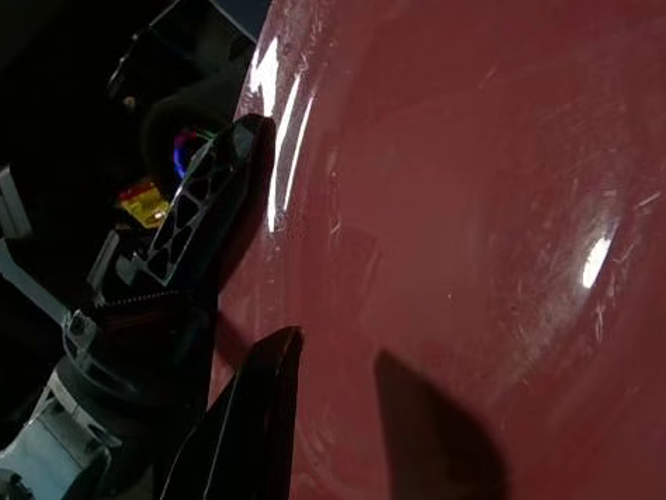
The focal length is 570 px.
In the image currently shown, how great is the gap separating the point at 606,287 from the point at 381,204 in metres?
0.068

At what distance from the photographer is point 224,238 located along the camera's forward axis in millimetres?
212

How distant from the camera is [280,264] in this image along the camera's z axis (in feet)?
0.573

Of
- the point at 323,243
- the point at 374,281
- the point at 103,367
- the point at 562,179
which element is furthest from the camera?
the point at 103,367

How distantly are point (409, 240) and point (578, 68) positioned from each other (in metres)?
0.049

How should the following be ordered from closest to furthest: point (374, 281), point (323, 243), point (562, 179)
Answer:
point (562, 179), point (374, 281), point (323, 243)

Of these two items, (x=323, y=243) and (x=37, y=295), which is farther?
(x=37, y=295)

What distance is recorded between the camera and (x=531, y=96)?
0.110 metres

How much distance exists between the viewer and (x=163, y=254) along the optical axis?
0.211 meters

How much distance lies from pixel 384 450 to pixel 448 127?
0.073 metres

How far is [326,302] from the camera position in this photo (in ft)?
0.426

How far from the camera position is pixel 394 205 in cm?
13.7

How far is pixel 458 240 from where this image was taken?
0.116 meters

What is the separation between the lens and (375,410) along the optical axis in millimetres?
111

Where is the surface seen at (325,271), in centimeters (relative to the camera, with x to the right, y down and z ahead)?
(-0.2, 0.5, 14.0)

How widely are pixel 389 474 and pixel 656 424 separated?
5.1 centimetres

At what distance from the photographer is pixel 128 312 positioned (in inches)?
7.84

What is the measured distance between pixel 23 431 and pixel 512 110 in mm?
227

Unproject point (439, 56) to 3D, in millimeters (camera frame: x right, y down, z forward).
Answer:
(24, -44, 129)

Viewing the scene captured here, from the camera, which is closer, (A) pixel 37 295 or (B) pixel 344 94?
(B) pixel 344 94

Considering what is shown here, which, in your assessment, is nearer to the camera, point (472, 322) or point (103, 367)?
point (472, 322)

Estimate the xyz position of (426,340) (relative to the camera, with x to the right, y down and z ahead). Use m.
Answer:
(0.017, 0.017, 0.104)

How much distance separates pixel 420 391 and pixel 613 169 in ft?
0.163
